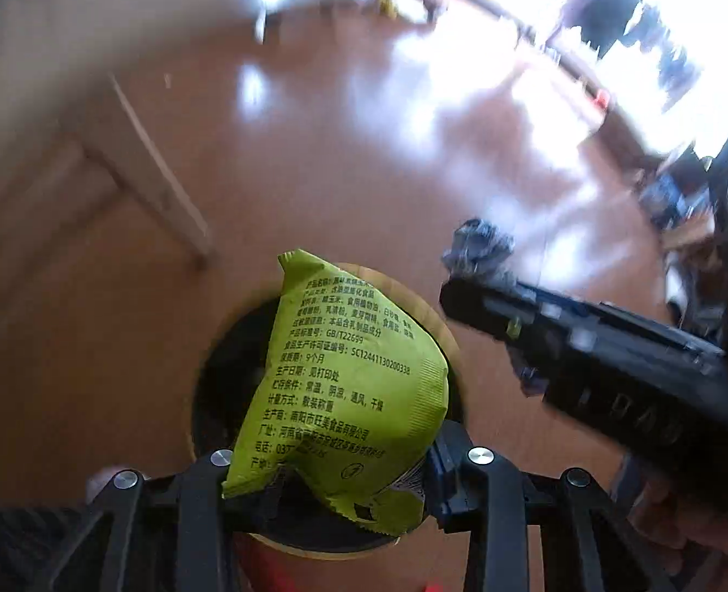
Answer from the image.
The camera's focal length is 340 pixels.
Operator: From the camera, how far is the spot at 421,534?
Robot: 48.4 centimeters.
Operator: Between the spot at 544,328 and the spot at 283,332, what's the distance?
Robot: 8.0 centimeters.
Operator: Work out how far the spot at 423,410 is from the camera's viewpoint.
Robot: 7.9 centimeters.
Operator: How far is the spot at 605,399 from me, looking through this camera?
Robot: 6.5 centimeters.
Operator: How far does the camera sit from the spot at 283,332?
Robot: 8.3 centimeters.
